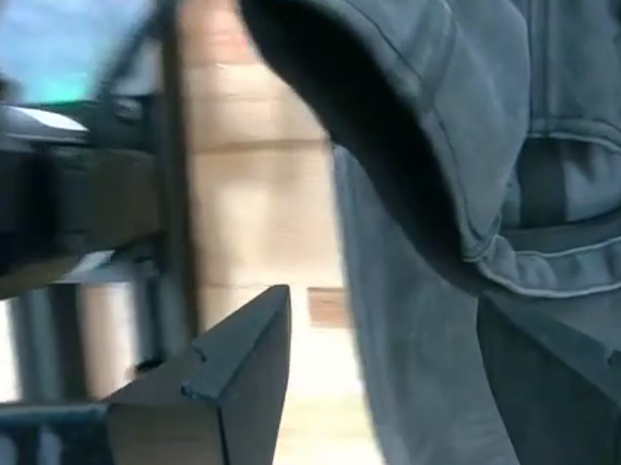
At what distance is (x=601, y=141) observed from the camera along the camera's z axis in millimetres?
162

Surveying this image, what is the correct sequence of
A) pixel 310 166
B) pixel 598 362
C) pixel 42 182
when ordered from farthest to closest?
1. pixel 310 166
2. pixel 42 182
3. pixel 598 362

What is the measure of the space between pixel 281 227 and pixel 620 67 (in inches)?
5.75

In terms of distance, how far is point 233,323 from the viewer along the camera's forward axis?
0.084 meters

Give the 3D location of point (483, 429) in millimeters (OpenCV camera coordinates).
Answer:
(65, 74, 172)

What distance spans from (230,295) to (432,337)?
0.101 m

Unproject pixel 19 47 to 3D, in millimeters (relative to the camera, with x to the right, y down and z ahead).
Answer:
(-115, -73, 193)

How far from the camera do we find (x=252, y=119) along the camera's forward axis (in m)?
0.206

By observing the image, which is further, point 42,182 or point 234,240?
point 234,240

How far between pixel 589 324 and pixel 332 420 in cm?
11.9

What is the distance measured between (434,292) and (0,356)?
211mm

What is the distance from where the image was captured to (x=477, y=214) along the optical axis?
0.138 metres

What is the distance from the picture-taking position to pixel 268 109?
0.669 feet

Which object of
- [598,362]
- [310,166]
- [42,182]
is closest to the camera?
[598,362]

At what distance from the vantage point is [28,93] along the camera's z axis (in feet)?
0.638

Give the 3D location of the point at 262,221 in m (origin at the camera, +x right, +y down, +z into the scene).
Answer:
(-0.021, -0.005, 0.213)

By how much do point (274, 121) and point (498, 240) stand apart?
0.346 ft

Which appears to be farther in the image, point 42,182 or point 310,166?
point 310,166

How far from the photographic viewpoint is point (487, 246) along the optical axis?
15.2cm

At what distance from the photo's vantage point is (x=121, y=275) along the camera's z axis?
19.2cm

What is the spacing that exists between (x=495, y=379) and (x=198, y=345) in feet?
0.195

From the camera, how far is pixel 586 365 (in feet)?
0.223

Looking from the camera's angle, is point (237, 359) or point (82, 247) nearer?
point (237, 359)
